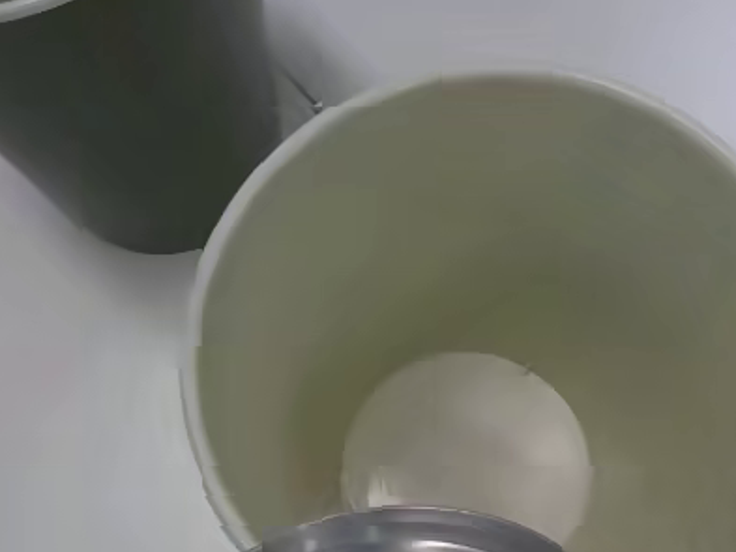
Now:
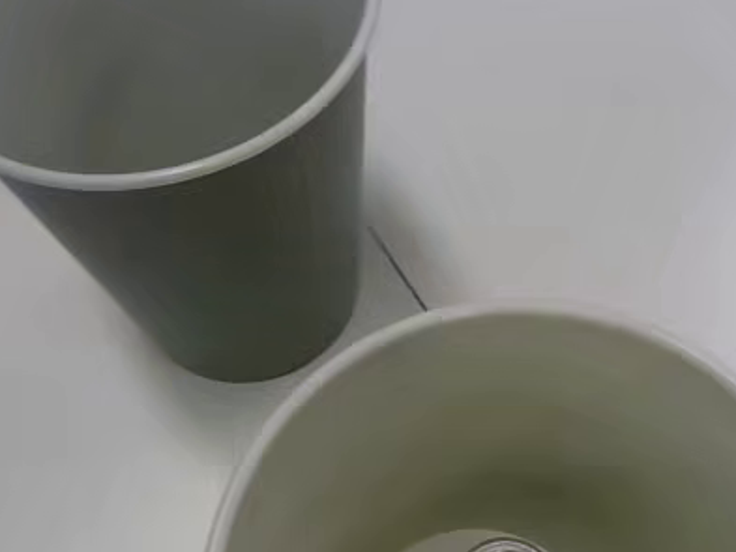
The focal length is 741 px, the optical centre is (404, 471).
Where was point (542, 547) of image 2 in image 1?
[512, 360]
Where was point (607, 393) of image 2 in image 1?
[547, 159]
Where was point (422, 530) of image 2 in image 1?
[390, 361]
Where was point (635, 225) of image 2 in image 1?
[554, 17]
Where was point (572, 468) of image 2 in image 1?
[525, 259]
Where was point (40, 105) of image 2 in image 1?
out of view
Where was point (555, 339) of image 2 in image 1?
[485, 104]
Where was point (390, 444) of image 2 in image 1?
[340, 258]
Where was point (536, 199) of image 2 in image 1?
[448, 6]
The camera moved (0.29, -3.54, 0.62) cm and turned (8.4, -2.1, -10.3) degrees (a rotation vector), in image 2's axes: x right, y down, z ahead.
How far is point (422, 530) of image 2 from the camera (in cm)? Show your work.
Same point in image 1: (390, 361)
Lens distortion: small
With the camera's turn undone = (390, 361) rotated by (-8.4, 2.1, 10.3) degrees = (427, 472)
Parallax in y = 472 - 530 = -58 px
Pixels from centre = 472 - 471 = 1 px
Depth = (focal length · move down - pixels from centre · move ahead) / parallax = (741 · (-3.54) - 1 · 0.62) / (-58) = (-2623.14 - 0.62) / (-58) = -2623.76 / (-58) = 45.2 cm
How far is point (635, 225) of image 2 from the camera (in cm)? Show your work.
Same point in image 1: (554, 17)
Lens distortion: too large to triangulate
Estimated depth ≈ 54.7 cm
